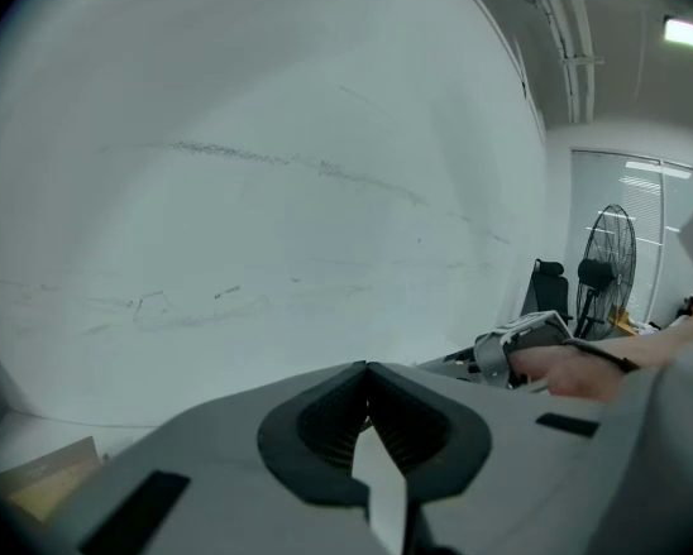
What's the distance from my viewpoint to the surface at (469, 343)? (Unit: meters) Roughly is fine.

0.59 meters.

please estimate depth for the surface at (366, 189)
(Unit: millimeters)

Estimated at 210 millimeters.

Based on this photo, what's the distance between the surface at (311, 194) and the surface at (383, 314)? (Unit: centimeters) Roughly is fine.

Around 20 centimeters.

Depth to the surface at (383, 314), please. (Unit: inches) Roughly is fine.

Estimated at 11 inches.

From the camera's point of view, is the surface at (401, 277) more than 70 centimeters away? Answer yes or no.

no

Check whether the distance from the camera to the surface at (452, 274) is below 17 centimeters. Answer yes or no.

no

